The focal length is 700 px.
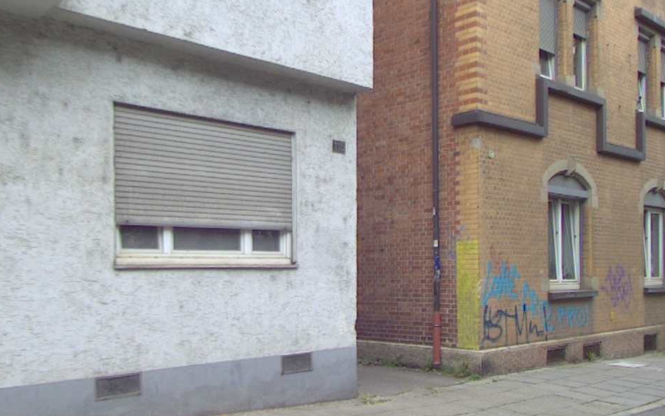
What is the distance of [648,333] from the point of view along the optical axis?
15.6 metres

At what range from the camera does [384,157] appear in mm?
12767

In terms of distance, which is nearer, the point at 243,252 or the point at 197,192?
the point at 197,192

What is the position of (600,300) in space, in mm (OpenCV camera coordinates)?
(5151, 1761, 14265)

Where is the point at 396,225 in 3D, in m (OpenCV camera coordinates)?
(1.09, 0.30, 12.47)

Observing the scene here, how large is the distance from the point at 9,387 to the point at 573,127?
11.2 meters

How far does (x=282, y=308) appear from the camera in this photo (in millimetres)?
8059

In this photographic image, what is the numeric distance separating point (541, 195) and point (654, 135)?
16.9 feet

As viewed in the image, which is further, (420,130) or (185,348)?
(420,130)

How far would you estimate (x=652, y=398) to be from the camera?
32.4ft

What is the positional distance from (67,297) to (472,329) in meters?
7.08

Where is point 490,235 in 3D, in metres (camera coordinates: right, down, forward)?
(2.48, 0.44, 11.57)

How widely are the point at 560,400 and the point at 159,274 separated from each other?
5.62m

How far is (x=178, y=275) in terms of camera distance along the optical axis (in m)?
7.01

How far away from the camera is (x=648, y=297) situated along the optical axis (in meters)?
15.9

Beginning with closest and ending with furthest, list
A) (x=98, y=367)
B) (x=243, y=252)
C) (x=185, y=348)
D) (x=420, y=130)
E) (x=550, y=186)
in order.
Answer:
(x=98, y=367) < (x=185, y=348) < (x=243, y=252) < (x=420, y=130) < (x=550, y=186)

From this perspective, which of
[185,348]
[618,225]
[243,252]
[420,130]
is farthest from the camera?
[618,225]

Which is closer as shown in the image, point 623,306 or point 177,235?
point 177,235

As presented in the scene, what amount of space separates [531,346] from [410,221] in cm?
288

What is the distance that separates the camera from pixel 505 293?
11.8 meters

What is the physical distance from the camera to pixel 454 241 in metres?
11.7

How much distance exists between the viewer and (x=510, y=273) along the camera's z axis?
1194 centimetres

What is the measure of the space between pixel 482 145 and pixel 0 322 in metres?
8.08
